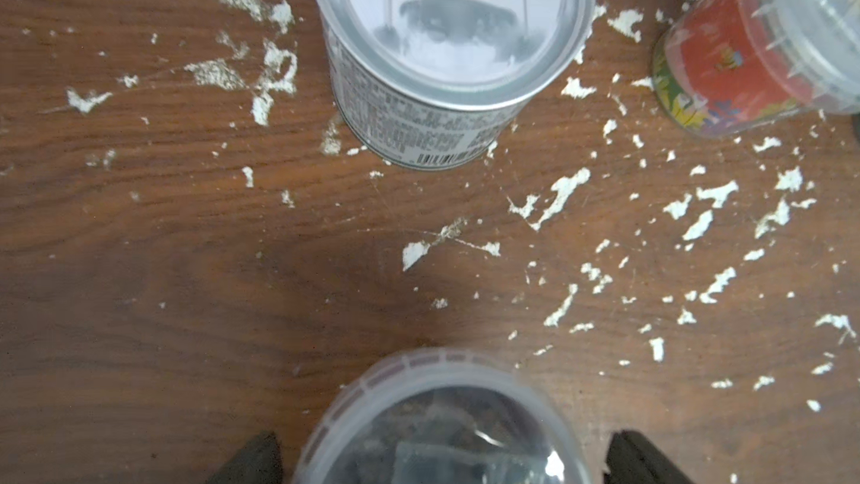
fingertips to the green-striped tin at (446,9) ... 0.1 inches to the right, 3.5 inches up, 2.1 inches forward
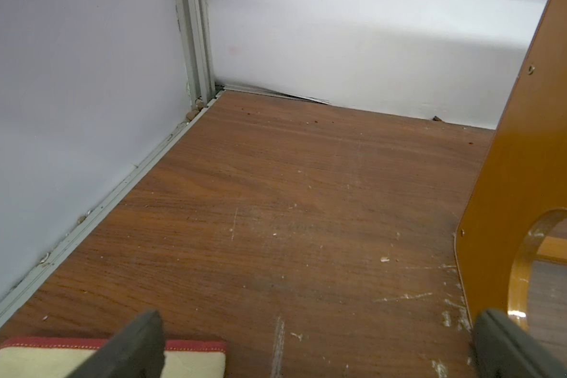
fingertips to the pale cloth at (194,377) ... 2.7 inches to the left, 4.3 inches down, 1.9 inches forward
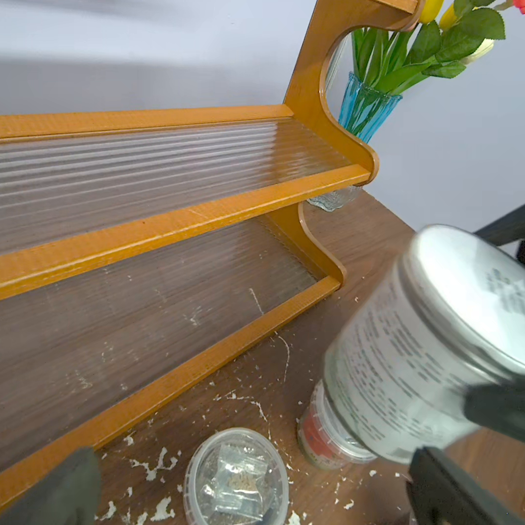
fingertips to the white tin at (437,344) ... 3.0 inches to the right, 0.2 inches up, 1.8 inches forward
